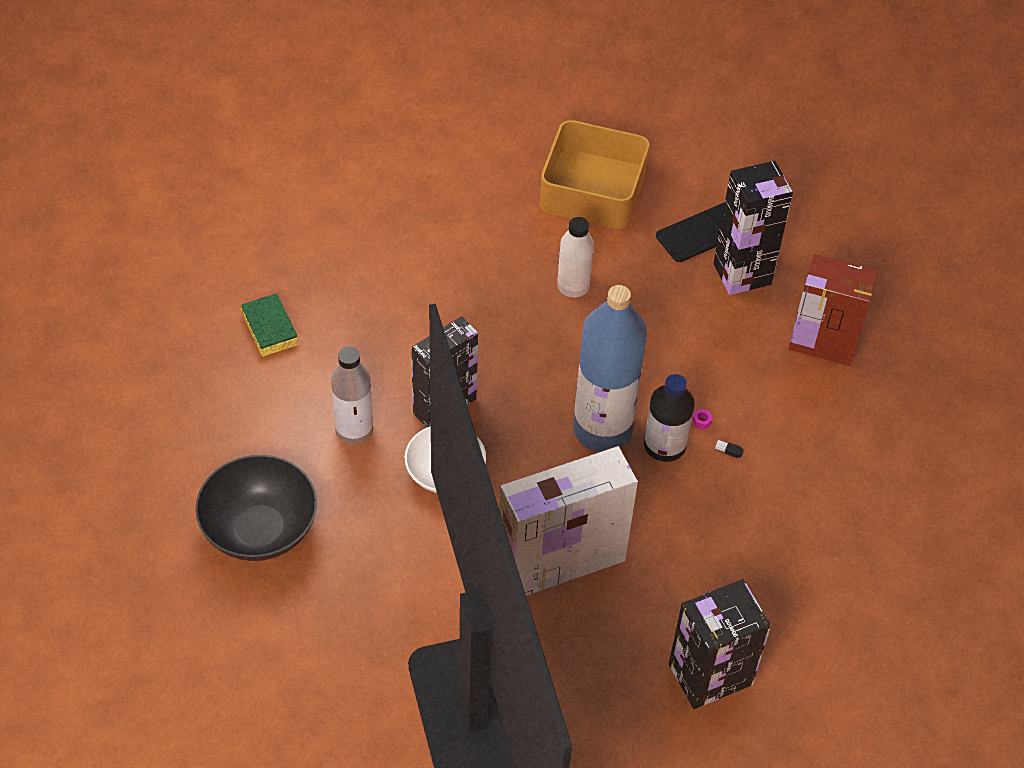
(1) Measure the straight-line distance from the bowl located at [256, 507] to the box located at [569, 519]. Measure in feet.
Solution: 1.6 ft
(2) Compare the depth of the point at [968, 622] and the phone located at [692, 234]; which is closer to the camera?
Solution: the point at [968, 622]
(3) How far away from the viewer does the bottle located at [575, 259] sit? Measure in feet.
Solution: 8.8 ft
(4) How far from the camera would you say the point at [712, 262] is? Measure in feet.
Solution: 9.2 ft
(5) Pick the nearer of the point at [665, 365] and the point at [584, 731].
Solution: the point at [584, 731]
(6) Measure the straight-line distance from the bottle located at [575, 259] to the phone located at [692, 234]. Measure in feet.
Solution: 0.8 ft
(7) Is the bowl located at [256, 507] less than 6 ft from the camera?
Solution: nope
